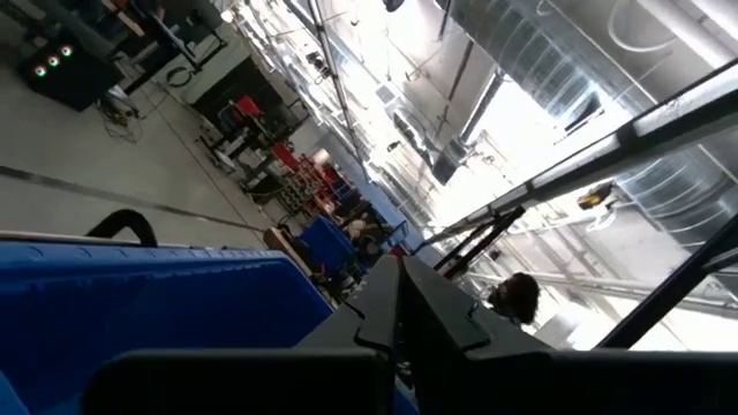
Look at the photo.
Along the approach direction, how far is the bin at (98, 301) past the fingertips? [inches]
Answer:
~4.9 inches.
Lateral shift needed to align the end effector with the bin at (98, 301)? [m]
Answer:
Left by 0.202 meters.
